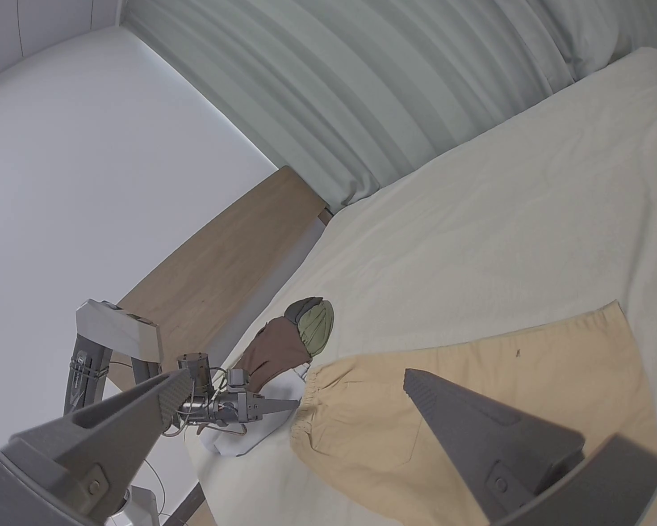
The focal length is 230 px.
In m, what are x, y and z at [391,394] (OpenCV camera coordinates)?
(0.096, 0.191, 0.313)

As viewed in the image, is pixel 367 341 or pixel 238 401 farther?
pixel 367 341

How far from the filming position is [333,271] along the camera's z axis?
0.848 metres

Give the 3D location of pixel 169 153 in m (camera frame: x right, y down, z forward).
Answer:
(-0.874, -0.613, 1.026)

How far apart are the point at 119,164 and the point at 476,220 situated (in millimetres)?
1506

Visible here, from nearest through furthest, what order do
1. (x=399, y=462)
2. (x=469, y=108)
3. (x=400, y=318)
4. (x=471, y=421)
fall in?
(x=471, y=421), (x=399, y=462), (x=400, y=318), (x=469, y=108)

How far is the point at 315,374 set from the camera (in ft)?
1.306

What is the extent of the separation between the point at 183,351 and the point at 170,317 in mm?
153

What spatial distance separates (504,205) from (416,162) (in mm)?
761

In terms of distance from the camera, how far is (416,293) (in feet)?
1.543

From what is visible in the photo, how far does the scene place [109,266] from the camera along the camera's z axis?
73.8cm

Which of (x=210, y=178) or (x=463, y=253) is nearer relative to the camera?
(x=463, y=253)

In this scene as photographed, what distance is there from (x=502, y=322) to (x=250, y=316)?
985mm

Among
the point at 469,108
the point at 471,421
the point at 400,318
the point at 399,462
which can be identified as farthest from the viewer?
the point at 469,108

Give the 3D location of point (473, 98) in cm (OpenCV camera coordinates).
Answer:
(64.0, -67.8, 78.0)

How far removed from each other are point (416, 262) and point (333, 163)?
968mm

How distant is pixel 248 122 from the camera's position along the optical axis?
1.262 meters

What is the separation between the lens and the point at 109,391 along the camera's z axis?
58.1 centimetres

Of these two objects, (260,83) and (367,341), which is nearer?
(367,341)

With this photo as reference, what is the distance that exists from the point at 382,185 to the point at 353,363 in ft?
3.696

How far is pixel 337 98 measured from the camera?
1.045 meters

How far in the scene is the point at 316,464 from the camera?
26.7 cm

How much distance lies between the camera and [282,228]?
1.286 metres
